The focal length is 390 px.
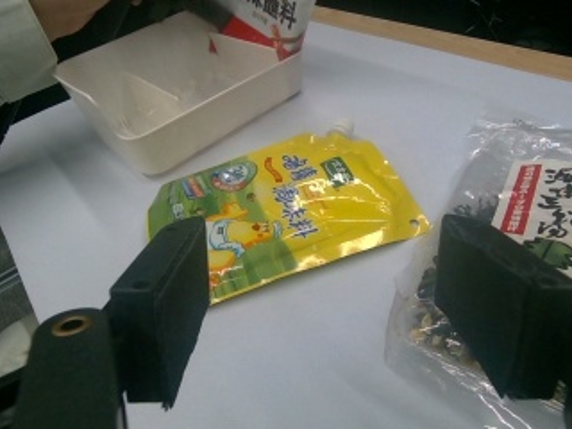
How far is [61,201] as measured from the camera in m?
0.382

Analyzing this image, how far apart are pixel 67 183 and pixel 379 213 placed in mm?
320

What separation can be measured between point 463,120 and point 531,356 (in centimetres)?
34.4

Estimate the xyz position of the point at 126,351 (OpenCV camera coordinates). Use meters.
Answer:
(-0.028, 0.024, 0.068)

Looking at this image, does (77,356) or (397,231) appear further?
(397,231)

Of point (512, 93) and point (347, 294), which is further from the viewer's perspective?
point (512, 93)

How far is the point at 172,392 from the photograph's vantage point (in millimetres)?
71

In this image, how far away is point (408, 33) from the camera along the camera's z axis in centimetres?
57.1

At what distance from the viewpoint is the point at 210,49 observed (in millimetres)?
489

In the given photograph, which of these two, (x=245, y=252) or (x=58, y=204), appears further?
(x=58, y=204)

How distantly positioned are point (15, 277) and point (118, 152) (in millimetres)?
1202

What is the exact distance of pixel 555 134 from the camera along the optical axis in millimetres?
302

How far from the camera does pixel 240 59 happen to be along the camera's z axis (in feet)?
1.529

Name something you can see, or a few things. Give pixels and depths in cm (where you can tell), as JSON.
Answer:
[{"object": "container", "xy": [181, 92]}, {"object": "yellow spout pouch", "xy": [295, 215], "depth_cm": 29.2}]

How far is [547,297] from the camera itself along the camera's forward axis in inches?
2.56

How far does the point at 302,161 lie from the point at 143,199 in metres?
0.153

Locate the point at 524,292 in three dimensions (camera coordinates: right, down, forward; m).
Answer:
(0.042, 0.014, 0.067)

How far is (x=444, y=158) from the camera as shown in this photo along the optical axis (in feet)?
1.100
